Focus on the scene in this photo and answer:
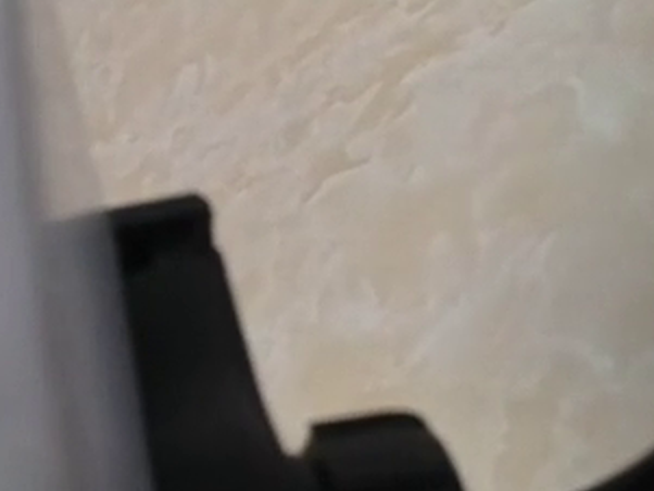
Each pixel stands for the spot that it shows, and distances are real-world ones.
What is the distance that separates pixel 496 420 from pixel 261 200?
0.410ft

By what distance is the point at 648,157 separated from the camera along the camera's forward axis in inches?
11.11

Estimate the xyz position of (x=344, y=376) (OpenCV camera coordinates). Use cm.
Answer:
(0.5, 3.8, 31.8)

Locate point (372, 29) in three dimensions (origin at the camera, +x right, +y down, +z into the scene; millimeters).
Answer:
(16, -72, 368)

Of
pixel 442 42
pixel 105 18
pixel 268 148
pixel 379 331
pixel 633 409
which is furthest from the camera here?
pixel 105 18

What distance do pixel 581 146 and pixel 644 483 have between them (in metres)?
0.201

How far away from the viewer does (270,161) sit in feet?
1.232

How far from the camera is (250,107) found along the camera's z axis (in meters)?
0.393

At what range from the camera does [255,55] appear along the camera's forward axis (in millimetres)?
403

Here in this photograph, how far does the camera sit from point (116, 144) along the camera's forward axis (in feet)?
1.440

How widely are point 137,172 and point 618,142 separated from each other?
199 mm

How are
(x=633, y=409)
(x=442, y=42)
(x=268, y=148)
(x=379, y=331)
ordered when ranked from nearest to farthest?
(x=633, y=409), (x=379, y=331), (x=442, y=42), (x=268, y=148)

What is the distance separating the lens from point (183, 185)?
400 millimetres

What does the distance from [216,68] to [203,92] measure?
0.010m

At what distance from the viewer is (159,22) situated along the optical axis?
455 mm

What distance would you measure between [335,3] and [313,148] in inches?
2.30

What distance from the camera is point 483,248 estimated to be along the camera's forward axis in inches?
12.01

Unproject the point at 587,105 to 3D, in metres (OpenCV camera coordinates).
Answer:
(0.072, -0.038, 0.301)

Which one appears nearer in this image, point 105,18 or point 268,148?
point 268,148

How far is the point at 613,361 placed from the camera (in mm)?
267

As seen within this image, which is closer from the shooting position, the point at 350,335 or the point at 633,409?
the point at 633,409

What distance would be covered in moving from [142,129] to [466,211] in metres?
0.167

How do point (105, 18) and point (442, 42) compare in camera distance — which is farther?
point (105, 18)
